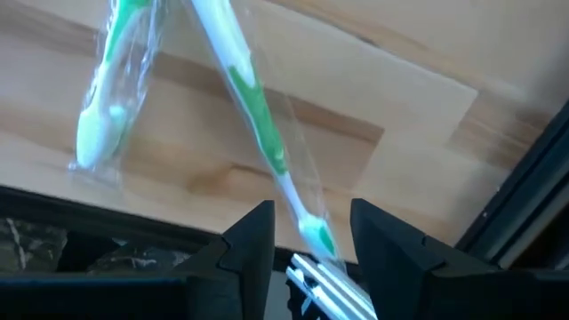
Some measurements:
**Which is nearer to the camera, would you say: the spot at column 332, row 268 or the spot at column 117, row 57?**
the spot at column 117, row 57

**Which of the two, the green toothbrush at column 258, row 124 or the spot at column 342, row 288, is further from the camera?**
the spot at column 342, row 288

**depth of the spot at column 478, row 157
A rough figure will do.**
16 centimetres

